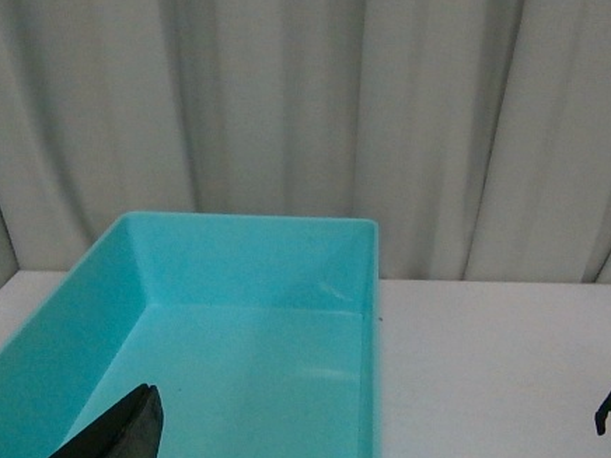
How far away from the viewer does the spot at <121, 226> sit? Use millimeters. Leave out the unit.
Answer:
518
In three-dimensional space, how far apart are the spot at <566, 165> and the grey curtain located at <342, 83>? Use millimeters. Leave out the unit.
Answer:
225
Estimate depth: the grey curtain located at <342, 83>. Use millimeters. Leave out the unit.
Answer:
515
Could you estimate how far the spot at <294, 334> is from the camera? Use millimeters. Leave out the unit.
Answer:
523
Need the farther of the spot at <112, 437> and the spot at <566, 165> from the camera.
Answer:
spot at <566, 165>
Report the depth value at the spot at <331, 377>. Use millimeters. Leave out the unit.
Answer:
468
how far is it the spot at <331, 377> to the spot at <348, 149>
Use millimeters. Leave out the unit.
Answer:
218
how about the spot at <279, 154>, is it farther than 300 millimeters from the camera
Answer:
Yes
